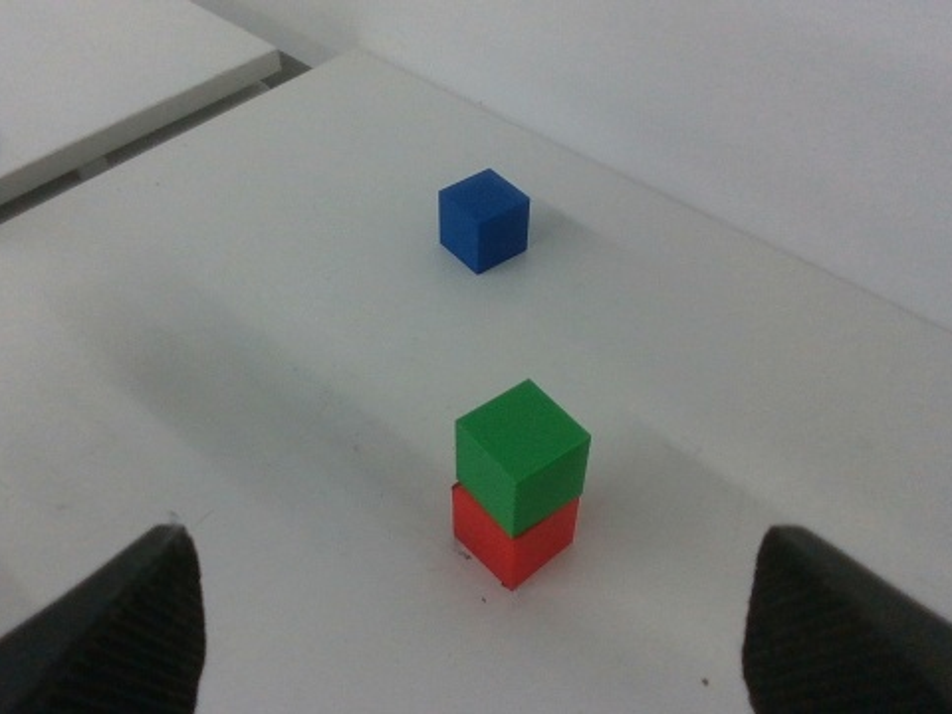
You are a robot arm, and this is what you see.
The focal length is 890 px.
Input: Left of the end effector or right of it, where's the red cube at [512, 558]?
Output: right
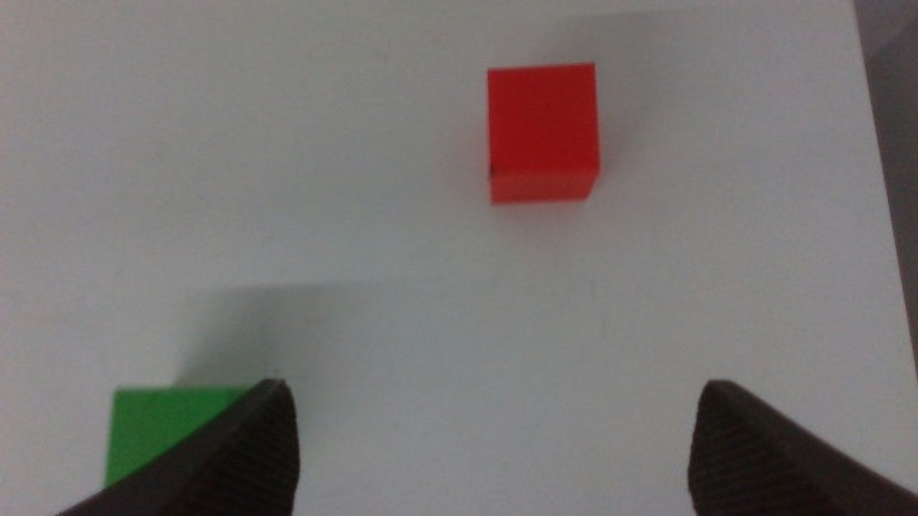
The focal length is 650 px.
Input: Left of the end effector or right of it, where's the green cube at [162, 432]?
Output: left
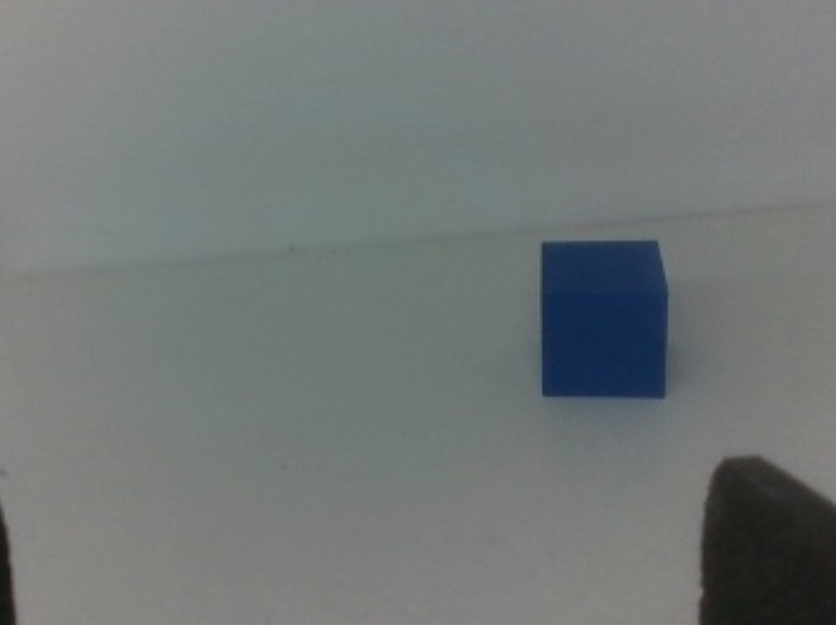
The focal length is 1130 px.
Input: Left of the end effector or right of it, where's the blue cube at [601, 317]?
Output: right
